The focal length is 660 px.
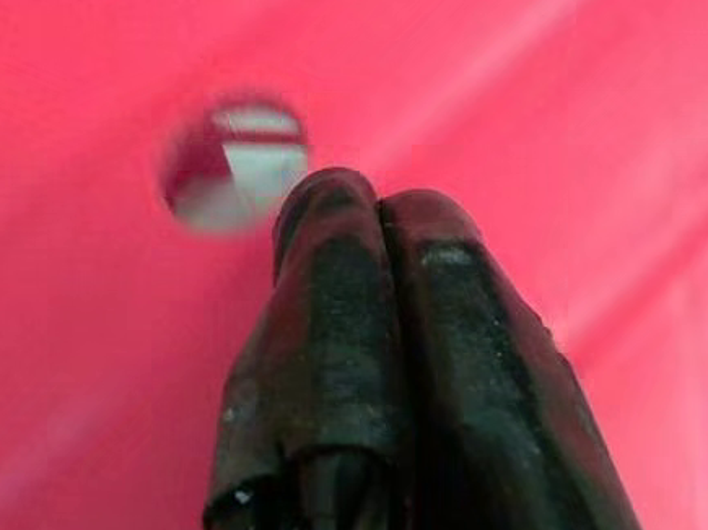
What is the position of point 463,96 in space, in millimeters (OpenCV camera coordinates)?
(20, -31, 120)

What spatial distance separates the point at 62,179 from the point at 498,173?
0.076 metres

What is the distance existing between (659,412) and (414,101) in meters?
0.071

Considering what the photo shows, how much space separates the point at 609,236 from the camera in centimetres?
12.0

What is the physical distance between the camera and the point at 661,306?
12.1 cm

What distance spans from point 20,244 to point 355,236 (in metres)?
0.066

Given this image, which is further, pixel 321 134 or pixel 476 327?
pixel 321 134

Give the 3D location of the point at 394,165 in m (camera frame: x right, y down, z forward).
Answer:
(0.007, -0.018, 0.117)

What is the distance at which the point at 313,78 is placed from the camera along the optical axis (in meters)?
0.117

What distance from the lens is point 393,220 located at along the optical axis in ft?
0.253

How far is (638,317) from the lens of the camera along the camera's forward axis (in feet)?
0.394

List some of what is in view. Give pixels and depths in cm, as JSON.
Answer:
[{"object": "red stool", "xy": [620, 28], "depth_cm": 12.5}]

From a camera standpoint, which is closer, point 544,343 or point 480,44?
point 544,343

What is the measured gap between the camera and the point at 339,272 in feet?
0.211

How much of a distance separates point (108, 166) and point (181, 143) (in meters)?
0.013

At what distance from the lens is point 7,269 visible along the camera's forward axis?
0.347 ft

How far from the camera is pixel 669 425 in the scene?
11.8cm

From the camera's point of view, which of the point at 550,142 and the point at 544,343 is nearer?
the point at 544,343
